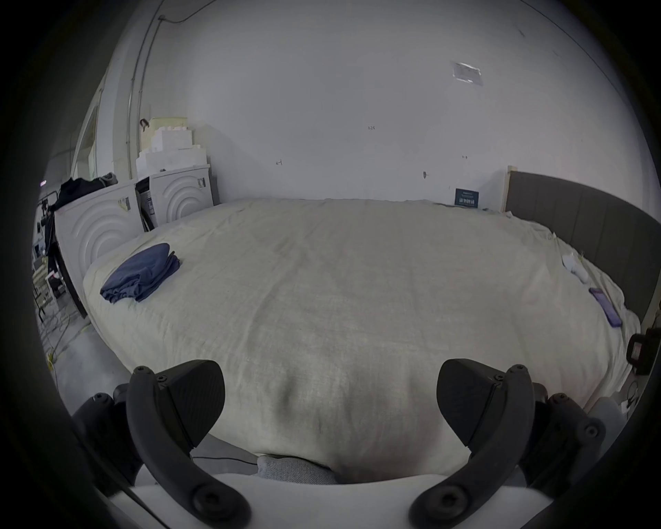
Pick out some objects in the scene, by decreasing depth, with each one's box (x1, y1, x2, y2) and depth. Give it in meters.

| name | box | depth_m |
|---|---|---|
| dark blue box | [454, 188, 479, 208] | 1.032 |
| white washing machine | [149, 164, 213, 226] | 0.971 |

